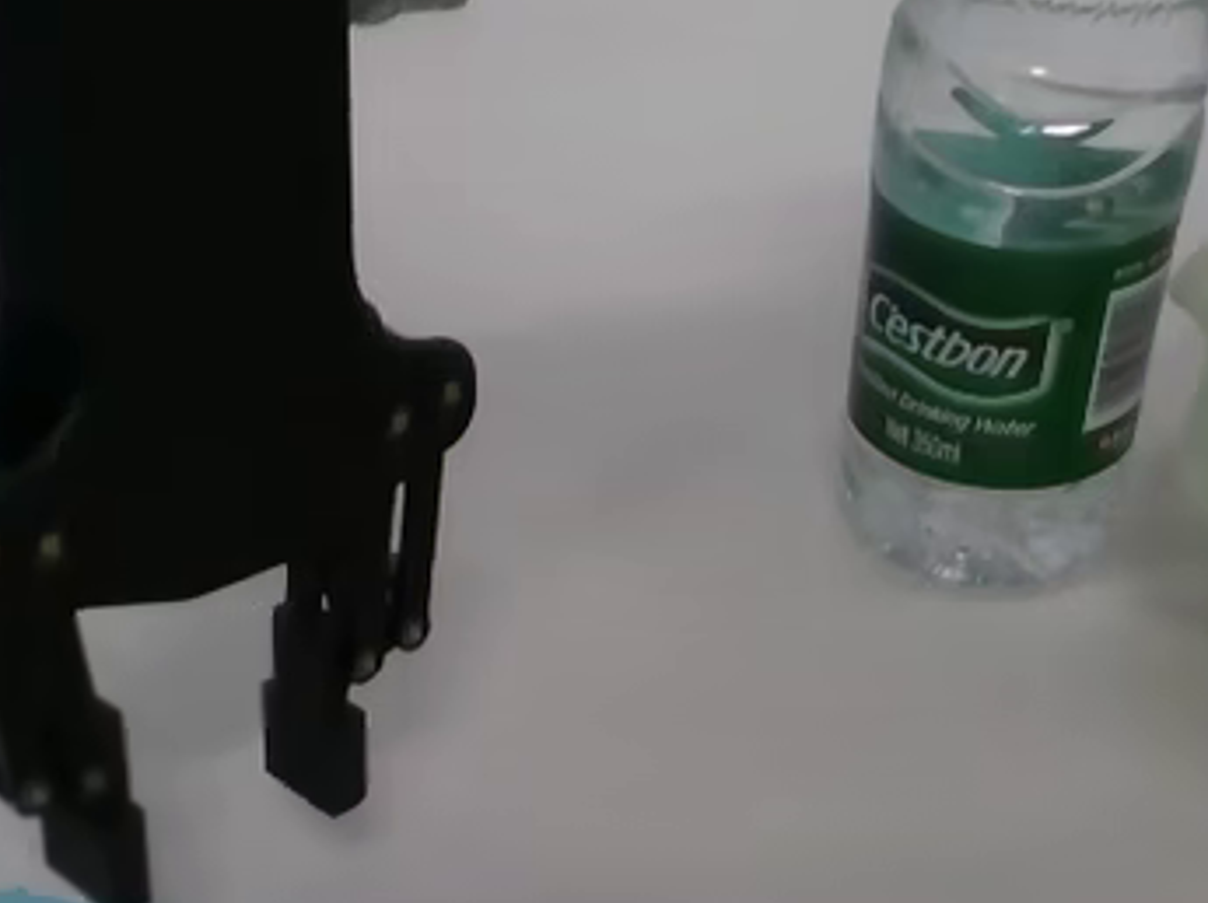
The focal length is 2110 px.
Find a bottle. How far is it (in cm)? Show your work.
Location: (1059, 19)
Opposite edges: (878, 151), (1182, 199)
Span in the image = √((1182 - 878)² + (199 - 151)²) = 308 px
True span ≈ 5.6 cm
Distance from the camera = focal length × true span / span in the image = 2110 × 5.6 / 308 = 38.4 cm
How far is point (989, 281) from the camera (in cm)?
39.7
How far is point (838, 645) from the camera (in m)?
0.432
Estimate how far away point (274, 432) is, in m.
0.304
